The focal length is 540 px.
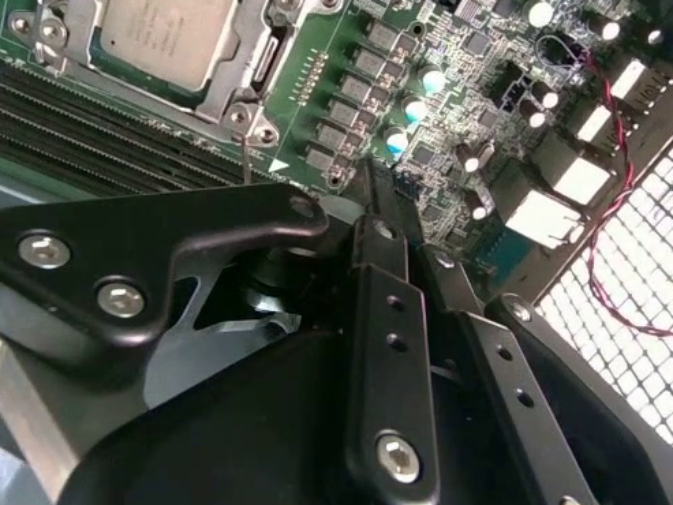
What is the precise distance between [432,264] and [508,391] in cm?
4.2

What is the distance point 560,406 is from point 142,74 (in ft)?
0.573

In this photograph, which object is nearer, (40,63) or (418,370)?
(418,370)

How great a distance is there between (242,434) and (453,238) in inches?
7.03

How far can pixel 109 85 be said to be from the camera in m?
0.197

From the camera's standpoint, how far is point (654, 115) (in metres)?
0.180

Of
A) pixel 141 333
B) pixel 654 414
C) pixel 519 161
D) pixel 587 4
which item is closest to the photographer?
pixel 141 333

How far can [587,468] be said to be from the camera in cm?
9.5

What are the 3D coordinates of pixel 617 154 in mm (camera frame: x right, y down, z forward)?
(100, -35, 189)

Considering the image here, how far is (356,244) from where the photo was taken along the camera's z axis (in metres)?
0.112

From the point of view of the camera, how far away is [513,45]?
188mm

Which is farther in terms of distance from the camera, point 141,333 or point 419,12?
point 419,12

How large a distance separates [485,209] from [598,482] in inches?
5.28

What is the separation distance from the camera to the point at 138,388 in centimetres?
7.5

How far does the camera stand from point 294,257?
0.108 m

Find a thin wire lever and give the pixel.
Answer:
(247,165)

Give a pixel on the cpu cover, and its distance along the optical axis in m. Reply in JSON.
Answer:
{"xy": [272, 22], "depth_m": 0.182}

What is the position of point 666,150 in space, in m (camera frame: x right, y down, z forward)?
(0.108, -0.033, 0.172)

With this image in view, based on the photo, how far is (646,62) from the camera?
0.184 metres
